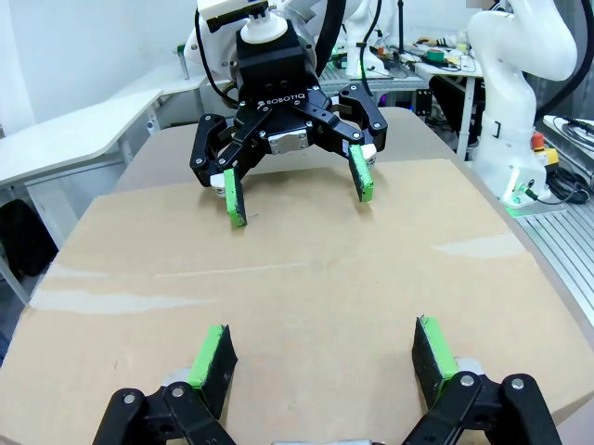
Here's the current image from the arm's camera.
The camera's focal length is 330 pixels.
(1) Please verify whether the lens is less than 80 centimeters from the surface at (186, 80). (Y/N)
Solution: N
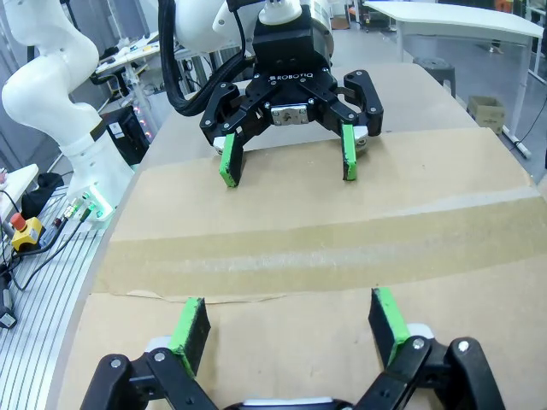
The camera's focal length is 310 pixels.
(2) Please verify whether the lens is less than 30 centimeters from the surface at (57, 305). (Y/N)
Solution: N
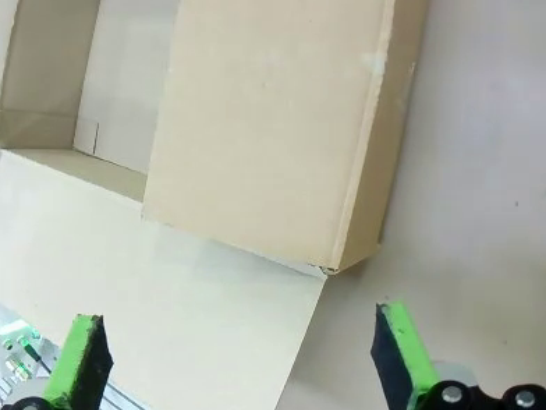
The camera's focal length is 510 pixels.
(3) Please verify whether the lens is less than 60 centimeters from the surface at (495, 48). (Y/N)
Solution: Y
